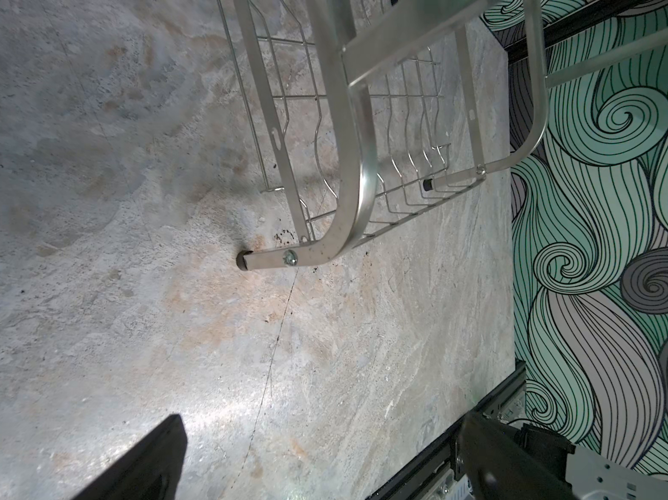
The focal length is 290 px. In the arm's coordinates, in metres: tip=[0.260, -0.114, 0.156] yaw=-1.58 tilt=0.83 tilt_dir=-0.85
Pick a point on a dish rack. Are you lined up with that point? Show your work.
Dish rack: pixel (367, 68)
Where the gripper would land, going straight down: (190, 346)
Offset right in the image ≈ 0.013 m
Offset up in the image ≈ 0.114 m
Image right, in the arm's axes = (cos(yaw), sin(yaw)) = (cos(-1.58), sin(-1.58)) = (-0.009, -1.000)
Image up, in the arm's axes = (-sin(yaw), cos(yaw)) = (1.000, -0.009)
Move = offset right × image right + offset up × image up = 0.013 × (-0.009, -1.000) + 0.114 × (1.000, -0.009) = (0.114, -0.014) m
Goal = tip + move = (0.260, -0.114) + (0.114, -0.014) = (0.374, -0.128) m
Length of the move = √(0.114² + (-0.014)²) = 0.115 m
Lined up (within 0.02 m)? 0.115 ≥ 0.02, so no
